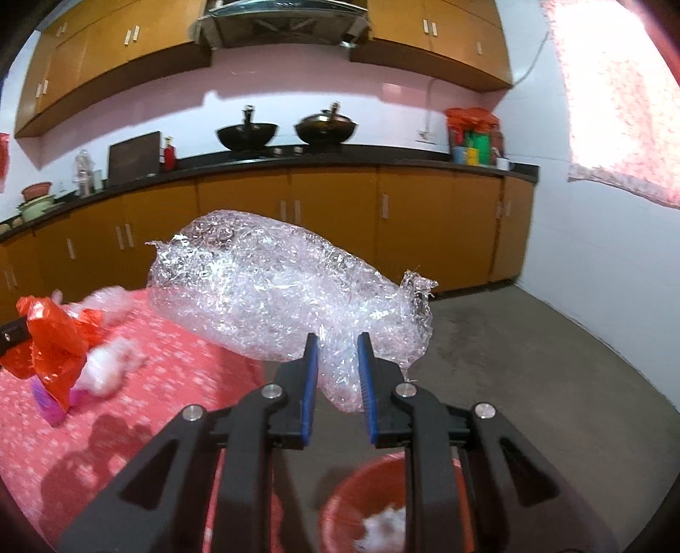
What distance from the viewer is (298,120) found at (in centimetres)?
135.7

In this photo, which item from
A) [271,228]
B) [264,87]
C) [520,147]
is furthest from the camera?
[520,147]

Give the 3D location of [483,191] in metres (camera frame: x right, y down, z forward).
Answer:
(0.783, -0.467, 1.206)

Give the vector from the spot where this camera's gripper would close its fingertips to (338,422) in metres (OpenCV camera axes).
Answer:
(-0.003, 0.428, 0.618)

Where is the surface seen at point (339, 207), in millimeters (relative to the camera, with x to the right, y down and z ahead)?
(3, -294, 1071)

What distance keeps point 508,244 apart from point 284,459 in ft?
5.35

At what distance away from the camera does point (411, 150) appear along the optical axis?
1.59m

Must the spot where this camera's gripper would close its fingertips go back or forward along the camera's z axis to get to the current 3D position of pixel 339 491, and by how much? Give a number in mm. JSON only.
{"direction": "forward", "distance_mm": 189}

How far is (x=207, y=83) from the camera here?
3.661 ft

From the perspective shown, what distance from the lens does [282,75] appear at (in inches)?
47.93

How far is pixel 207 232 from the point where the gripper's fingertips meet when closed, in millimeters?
115

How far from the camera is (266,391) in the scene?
7.5cm

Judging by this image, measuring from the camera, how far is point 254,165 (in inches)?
35.82

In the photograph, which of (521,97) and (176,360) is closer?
(176,360)

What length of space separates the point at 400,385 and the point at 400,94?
6.237ft

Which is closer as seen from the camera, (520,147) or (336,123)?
(336,123)

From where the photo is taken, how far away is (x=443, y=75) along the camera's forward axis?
1334 millimetres

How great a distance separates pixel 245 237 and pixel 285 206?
0.91 metres

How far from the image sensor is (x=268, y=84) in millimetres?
1224

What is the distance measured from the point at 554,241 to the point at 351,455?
5.376 ft

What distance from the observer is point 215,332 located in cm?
12.7

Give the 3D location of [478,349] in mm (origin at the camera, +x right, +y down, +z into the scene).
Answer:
(633, 321, 1027)

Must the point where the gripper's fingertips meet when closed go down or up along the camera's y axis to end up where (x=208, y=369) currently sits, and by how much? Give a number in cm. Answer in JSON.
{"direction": "down", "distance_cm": 8.1}

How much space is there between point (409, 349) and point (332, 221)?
3.297 ft

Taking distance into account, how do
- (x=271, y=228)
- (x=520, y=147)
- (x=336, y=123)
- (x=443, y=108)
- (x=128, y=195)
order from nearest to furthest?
(x=271, y=228) → (x=128, y=195) → (x=336, y=123) → (x=520, y=147) → (x=443, y=108)

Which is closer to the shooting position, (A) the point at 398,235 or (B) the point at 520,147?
(A) the point at 398,235

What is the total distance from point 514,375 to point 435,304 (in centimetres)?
63.5
